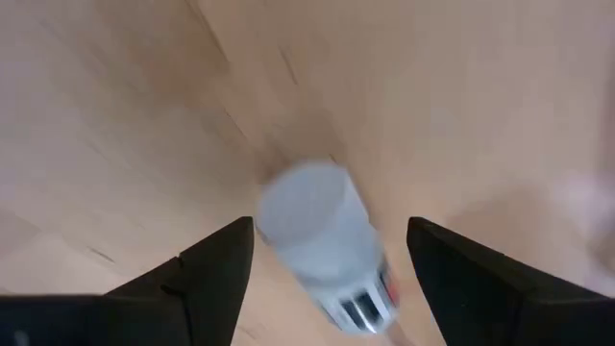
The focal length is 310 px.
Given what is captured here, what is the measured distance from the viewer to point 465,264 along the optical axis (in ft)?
0.242

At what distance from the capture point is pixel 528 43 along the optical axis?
9.5cm

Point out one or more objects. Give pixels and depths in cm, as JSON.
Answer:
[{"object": "small white bottle", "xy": [322, 244], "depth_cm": 10.0}, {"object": "tabletop", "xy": [115, 116], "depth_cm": 9.1}]

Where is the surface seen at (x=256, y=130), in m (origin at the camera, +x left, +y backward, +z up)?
(0.016, -0.101, 0.015)

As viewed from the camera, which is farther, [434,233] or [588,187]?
[588,187]

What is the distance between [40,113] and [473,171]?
0.150m

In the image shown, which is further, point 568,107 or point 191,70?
point 568,107

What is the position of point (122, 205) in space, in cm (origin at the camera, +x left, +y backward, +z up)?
(6.6, -11.3, -1.1)

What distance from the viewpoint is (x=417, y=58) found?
0.093 meters

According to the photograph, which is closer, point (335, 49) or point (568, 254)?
point (335, 49)

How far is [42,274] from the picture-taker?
0.424ft

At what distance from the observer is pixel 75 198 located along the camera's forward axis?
0.354 ft

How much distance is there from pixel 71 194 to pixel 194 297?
0.076m

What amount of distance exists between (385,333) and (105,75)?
0.712ft

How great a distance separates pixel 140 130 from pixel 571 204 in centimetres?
19.1

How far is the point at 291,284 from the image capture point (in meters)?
0.160

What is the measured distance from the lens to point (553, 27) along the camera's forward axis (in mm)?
93

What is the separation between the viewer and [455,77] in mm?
99
